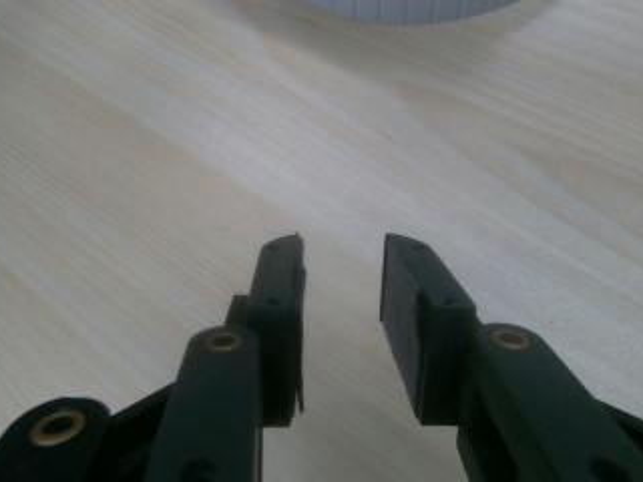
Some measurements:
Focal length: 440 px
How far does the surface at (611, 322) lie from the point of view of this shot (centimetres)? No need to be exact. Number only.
14
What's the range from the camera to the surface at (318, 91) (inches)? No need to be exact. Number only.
7
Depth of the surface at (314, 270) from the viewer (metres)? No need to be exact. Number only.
0.15
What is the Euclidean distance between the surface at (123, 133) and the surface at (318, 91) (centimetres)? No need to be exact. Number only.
8
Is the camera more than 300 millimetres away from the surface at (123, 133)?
No
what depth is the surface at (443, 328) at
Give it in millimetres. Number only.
76
